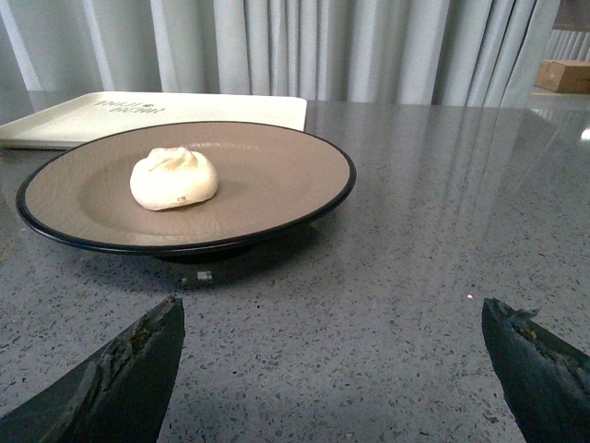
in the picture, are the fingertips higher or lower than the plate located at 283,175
Lower.

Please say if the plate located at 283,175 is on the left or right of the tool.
Left.

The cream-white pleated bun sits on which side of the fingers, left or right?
Left.

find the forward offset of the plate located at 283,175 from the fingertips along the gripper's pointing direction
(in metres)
0.207 m.

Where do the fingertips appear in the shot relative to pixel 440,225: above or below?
Below.

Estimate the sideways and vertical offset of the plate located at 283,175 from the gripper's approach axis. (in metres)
0.019 m to the left, 0.046 m down.

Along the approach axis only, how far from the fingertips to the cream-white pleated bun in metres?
0.148 m.

